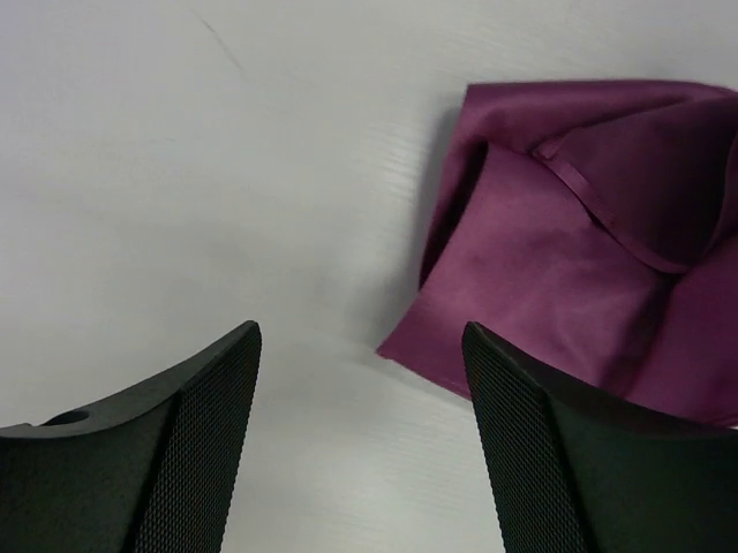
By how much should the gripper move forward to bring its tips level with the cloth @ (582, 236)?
0.094 m
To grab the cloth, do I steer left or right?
Right
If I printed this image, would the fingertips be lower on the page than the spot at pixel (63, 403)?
No
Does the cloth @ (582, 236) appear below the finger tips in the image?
No
